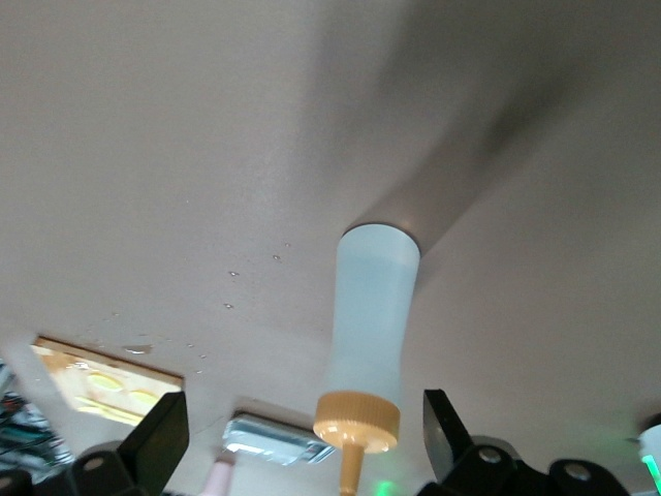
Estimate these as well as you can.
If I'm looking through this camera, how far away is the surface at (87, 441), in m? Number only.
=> 1.203
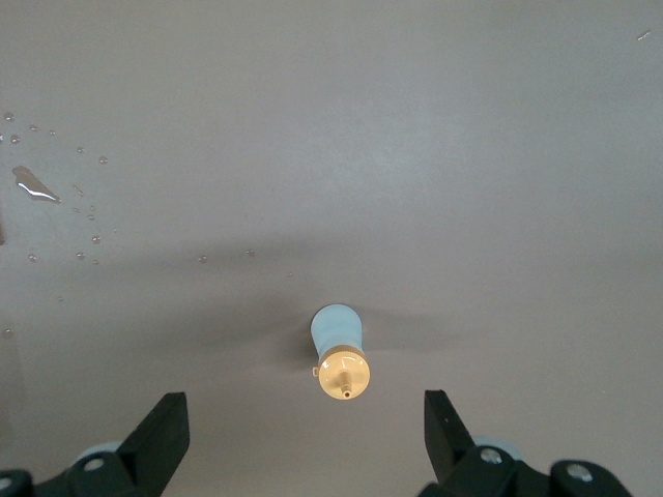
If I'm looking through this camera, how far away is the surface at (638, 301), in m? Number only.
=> 0.587
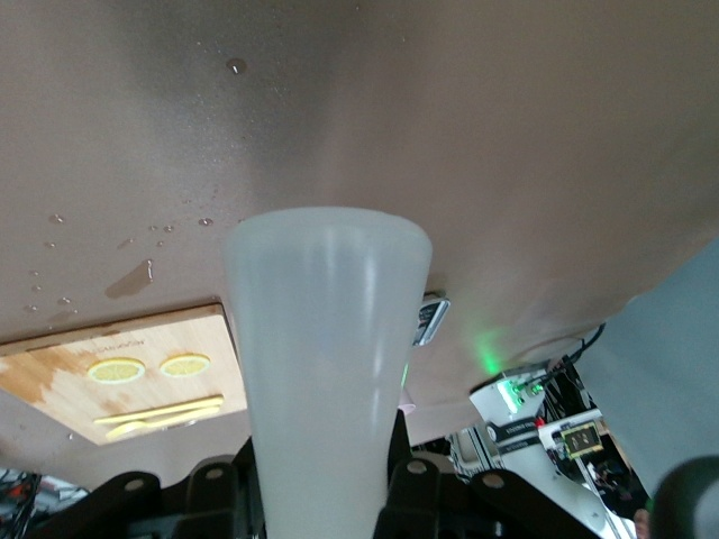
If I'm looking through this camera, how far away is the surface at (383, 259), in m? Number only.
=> 0.124
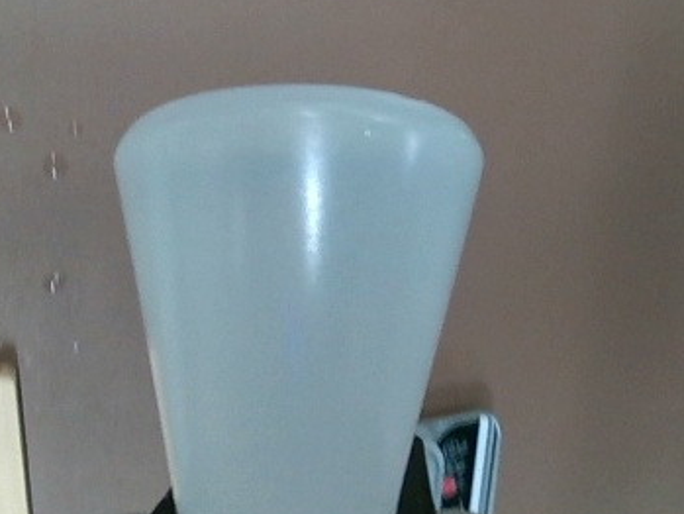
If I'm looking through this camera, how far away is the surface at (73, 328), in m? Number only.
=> 0.418
